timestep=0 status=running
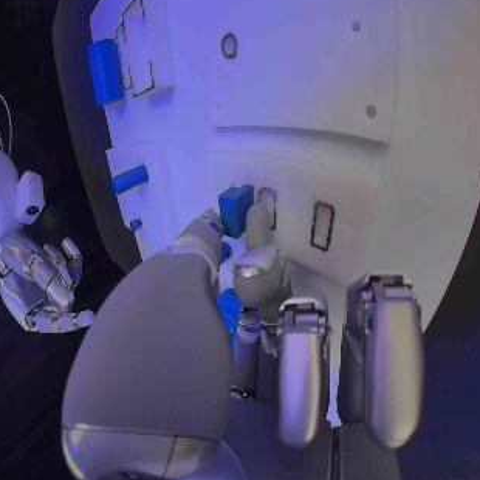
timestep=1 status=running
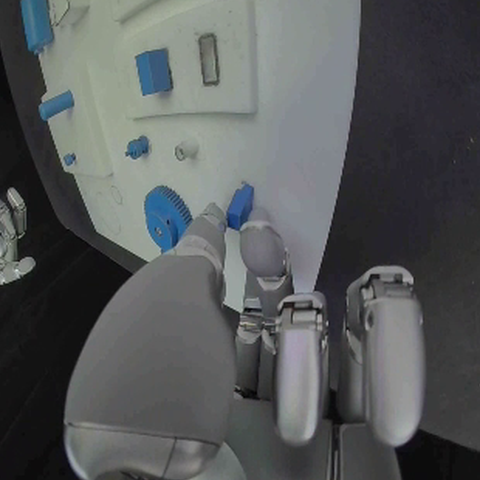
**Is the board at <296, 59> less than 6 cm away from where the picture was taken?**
no

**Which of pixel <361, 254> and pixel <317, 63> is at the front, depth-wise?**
pixel <317, 63>

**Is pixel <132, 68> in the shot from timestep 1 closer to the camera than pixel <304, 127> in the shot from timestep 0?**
no

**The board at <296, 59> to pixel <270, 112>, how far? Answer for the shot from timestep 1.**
2.9 cm

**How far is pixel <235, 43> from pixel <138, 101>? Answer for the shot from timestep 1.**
9.2 cm

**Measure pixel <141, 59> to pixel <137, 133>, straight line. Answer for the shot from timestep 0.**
9.1 cm

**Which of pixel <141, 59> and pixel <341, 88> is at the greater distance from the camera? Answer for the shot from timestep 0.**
pixel <141, 59>

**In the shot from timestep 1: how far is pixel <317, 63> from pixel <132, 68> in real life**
13.2 cm

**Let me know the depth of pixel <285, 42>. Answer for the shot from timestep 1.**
9.3 cm

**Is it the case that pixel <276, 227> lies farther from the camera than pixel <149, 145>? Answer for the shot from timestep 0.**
no

